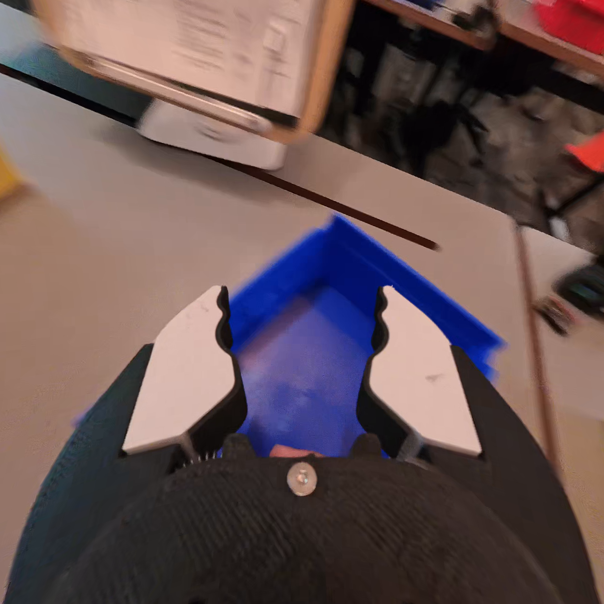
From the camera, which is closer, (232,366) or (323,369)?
(232,366)

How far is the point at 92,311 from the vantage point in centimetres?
28.2

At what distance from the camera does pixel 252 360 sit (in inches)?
11.42

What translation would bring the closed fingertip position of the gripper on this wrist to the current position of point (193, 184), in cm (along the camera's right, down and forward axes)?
(-16.7, -17.2, 24.5)

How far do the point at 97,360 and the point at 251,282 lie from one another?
0.19 meters

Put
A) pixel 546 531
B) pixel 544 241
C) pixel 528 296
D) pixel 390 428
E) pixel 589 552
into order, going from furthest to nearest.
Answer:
pixel 544 241
pixel 528 296
pixel 589 552
pixel 390 428
pixel 546 531

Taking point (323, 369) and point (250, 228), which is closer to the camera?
point (323, 369)

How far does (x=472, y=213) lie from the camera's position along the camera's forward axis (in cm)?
49.6

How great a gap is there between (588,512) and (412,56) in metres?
1.66

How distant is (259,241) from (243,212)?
0.06 m

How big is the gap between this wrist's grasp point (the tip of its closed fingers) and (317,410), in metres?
0.19

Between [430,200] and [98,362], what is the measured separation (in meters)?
0.57

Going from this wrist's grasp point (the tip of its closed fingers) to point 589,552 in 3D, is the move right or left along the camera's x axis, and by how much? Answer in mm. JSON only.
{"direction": "right", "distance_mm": 310}

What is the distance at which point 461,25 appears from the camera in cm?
103.6

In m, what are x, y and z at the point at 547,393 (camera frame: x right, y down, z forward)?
(0.339, 0.126, 0.351)

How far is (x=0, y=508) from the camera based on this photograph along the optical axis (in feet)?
0.67

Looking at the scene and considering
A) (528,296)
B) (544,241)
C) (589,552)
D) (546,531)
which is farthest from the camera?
(544,241)

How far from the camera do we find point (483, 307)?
15.63 inches

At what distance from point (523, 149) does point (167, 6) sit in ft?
9.93

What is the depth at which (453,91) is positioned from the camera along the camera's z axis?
1673 mm

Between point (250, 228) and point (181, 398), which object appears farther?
point (250, 228)

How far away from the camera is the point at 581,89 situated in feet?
3.67

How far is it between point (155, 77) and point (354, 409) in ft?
1.52

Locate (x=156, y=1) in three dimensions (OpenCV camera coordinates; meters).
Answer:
(-0.158, -0.326, 0.275)

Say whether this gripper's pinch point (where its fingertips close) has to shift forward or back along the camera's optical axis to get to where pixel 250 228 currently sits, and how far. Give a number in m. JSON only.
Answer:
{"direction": "forward", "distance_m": 0.231}

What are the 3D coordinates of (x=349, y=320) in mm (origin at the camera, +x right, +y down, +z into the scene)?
(64, 24, 337)

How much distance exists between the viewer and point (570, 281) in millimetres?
428
